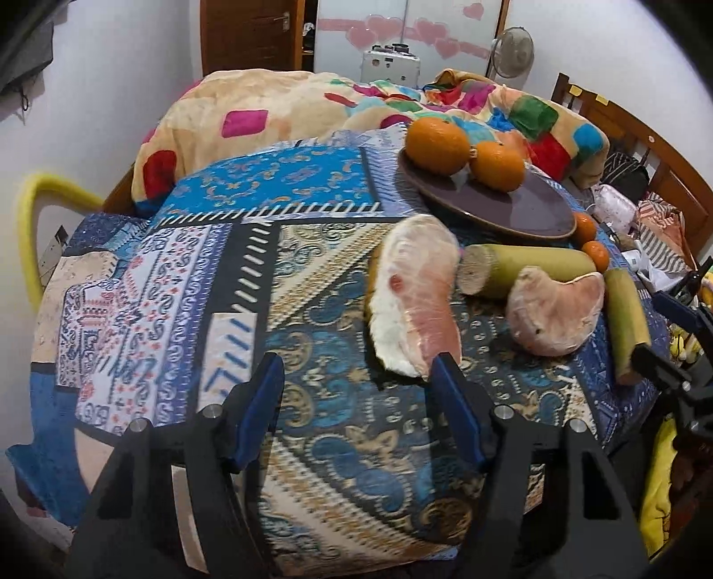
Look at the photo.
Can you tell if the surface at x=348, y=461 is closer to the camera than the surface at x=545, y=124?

yes

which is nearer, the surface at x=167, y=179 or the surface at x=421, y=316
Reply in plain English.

That's the surface at x=421, y=316.

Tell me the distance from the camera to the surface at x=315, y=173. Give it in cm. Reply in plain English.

Estimated at 24.4 cm.

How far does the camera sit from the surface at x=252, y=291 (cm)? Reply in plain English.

The surface at x=252, y=291 sits about 15.1 cm away.

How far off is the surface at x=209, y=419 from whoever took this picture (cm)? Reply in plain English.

About 6.2 cm from the camera.

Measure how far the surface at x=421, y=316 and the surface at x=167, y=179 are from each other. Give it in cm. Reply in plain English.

Somewhere around 58.3 cm.

